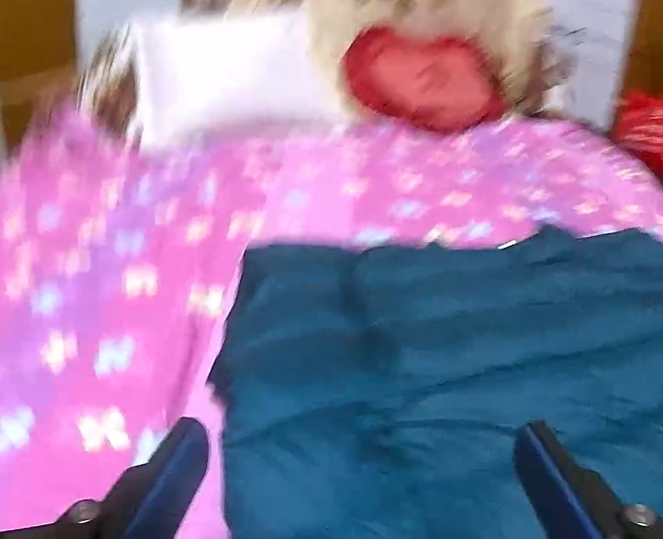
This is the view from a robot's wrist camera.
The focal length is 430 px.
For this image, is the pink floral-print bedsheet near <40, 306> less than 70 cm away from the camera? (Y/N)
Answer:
Y.
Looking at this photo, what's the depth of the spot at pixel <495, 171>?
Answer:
74.1 cm.
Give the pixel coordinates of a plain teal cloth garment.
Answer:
<507, 404>
